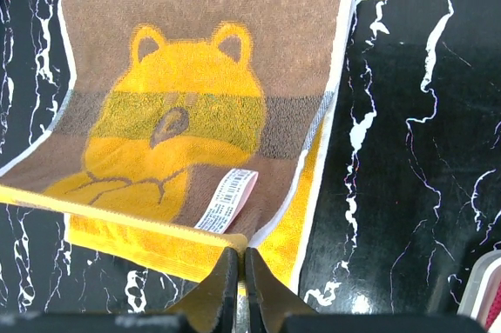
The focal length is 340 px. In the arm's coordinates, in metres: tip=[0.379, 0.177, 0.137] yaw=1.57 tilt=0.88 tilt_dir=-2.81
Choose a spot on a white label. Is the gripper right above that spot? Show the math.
White label: at (235, 186)
Spot straight below the gripper: (303, 228)
Error right in the picture ≈ -0.038 m
Error up in the picture ≈ 0.032 m
Picture right, in the arm's axes = (cos(yaw), sin(yaw)) = (cos(1.57), sin(1.57)) = (0.001, 1.000)
Picture up, in the arm's axes = (-sin(yaw), cos(yaw)) = (-1.000, 0.001)
Move = error right · picture right + error up · picture up = -0.038 · (0.001, 1.000) + 0.032 · (-1.000, 0.001) = (-0.032, -0.038) m
Target = tip + move = (0.379, 0.177) + (-0.032, -0.038) = (0.347, 0.139) m
Length of the move = √((-0.032)² + (-0.038)²) = 0.050 m
Lined up (within 0.02 m)? 0.050 ≥ 0.02, so no
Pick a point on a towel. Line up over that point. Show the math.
Towel: at (192, 121)
Spot straight below the gripper: (303, 228)
Error right in the picture ≈ -0.086 m
Error up in the picture ≈ 0.085 m
Picture right, in the arm's axes = (cos(yaw), sin(yaw)) = (cos(1.57), sin(1.57)) = (0.001, 1.000)
Picture up, in the arm's axes = (-sin(yaw), cos(yaw)) = (-1.000, 0.001)
Move = error right · picture right + error up · picture up = -0.086 · (0.001, 1.000) + 0.085 · (-1.000, 0.001) = (-0.085, -0.086) m
Target = tip + move = (0.379, 0.177) + (-0.085, -0.086) = (0.294, 0.091) m
Length of the move = √((-0.085)² + (-0.086)²) = 0.121 m
Already lined up (within 0.02 m)? 0.121 ≥ 0.02, so no
